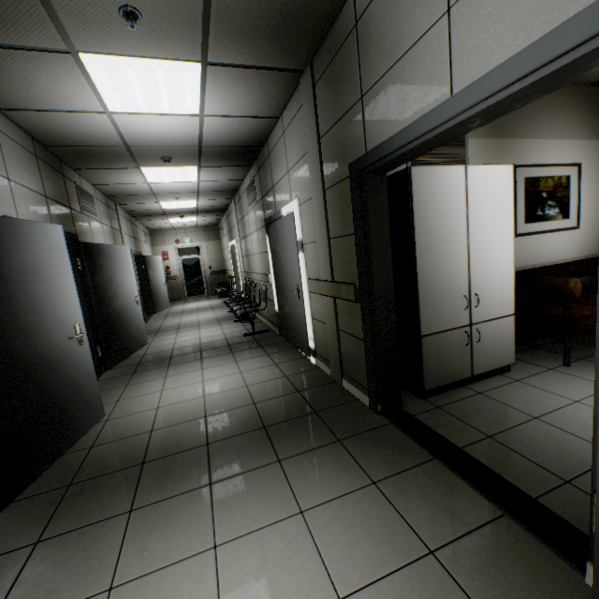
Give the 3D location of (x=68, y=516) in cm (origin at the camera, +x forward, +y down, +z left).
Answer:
(195, 141, 151)

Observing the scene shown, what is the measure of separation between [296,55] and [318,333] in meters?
2.91

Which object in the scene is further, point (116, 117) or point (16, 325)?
point (116, 117)

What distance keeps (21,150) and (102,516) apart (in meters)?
3.93

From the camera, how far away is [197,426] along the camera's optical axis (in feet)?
9.39

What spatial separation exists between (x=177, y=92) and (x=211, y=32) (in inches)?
36.9

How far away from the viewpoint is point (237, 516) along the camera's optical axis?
5.91 feet

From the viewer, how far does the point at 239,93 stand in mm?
3240

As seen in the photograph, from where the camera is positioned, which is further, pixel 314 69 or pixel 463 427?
pixel 314 69

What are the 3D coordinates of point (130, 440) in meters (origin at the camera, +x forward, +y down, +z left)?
(2.76, 1.30, 1.56)

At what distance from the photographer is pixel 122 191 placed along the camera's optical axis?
6.53 meters

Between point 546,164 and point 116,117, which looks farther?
point 546,164

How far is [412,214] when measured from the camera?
8.47 ft

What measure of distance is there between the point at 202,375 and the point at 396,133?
3.66 meters

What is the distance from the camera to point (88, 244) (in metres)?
4.66

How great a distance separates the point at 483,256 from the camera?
113 inches

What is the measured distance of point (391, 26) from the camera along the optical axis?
184cm

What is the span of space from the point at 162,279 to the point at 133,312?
6064 millimetres

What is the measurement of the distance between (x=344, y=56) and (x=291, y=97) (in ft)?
4.26

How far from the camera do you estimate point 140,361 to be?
515 centimetres

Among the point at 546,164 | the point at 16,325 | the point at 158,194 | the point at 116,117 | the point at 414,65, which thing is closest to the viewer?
the point at 414,65

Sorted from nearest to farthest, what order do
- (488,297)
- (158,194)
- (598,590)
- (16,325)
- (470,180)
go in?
(598,590) < (16,325) < (470,180) < (488,297) < (158,194)

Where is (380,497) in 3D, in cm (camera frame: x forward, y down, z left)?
(182, 120, -49)
